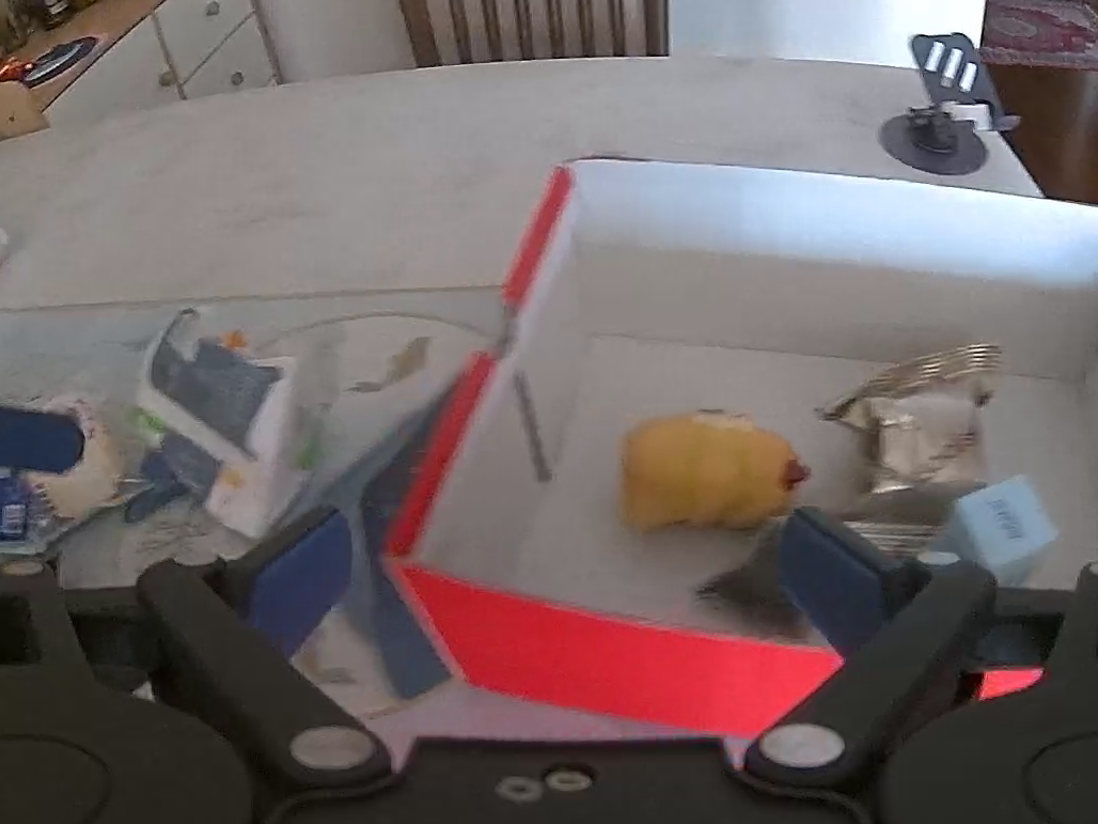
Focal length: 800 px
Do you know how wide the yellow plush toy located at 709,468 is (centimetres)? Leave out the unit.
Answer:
4.8
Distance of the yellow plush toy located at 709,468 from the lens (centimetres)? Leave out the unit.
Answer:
31.2
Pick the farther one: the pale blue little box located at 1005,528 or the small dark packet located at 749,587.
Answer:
small dark packet
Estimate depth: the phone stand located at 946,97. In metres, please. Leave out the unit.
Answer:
0.479
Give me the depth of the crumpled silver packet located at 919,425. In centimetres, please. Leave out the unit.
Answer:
30.7
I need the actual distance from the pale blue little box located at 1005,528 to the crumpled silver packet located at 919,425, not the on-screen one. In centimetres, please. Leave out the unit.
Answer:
7.4
